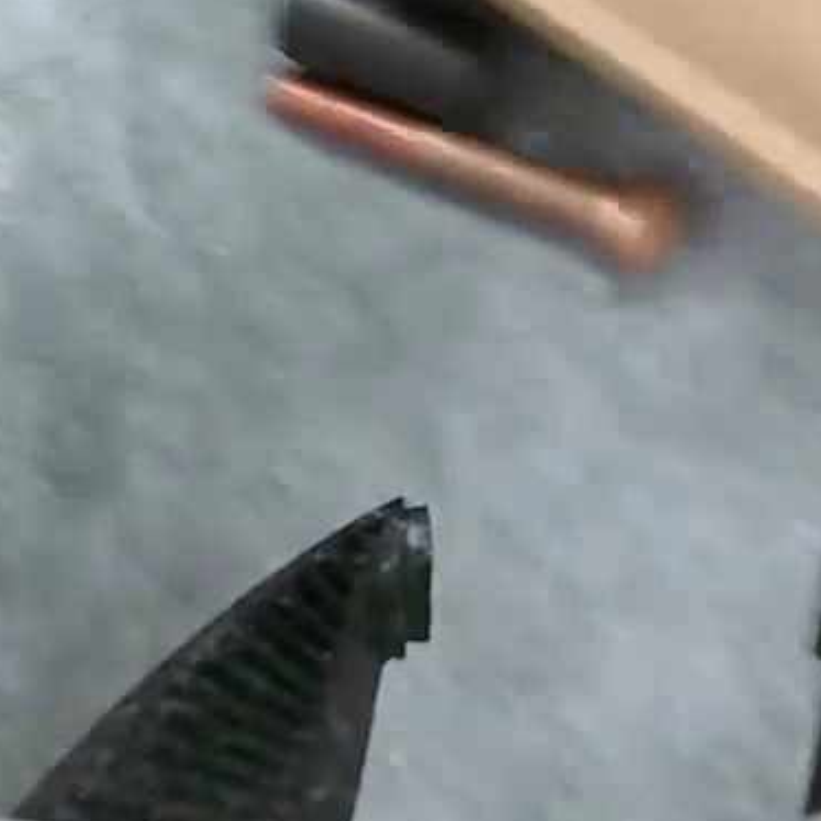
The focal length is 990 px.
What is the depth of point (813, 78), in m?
0.17
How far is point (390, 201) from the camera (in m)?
0.18
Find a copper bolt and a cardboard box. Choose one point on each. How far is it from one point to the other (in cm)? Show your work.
Copper bolt: at (632, 221), depth ≈ 16.9 cm
Cardboard box: at (813, 27), depth ≈ 17.3 cm
Offset across the image ≈ 4.7 cm
Depth offset = 17.3 - 16.9 = 0.4 cm
Straight-line distance = √(offset across the image² + depth offset²) = √(4.7² + 0.4²) = 4.7 cm
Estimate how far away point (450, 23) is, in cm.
16.4
